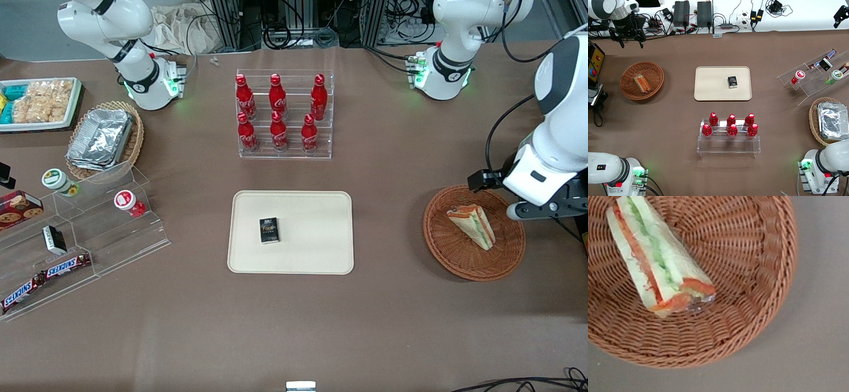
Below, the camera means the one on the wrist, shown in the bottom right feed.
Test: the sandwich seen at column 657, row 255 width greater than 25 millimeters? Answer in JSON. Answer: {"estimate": true}
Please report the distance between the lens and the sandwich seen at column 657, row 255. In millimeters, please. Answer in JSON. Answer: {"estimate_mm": 411}
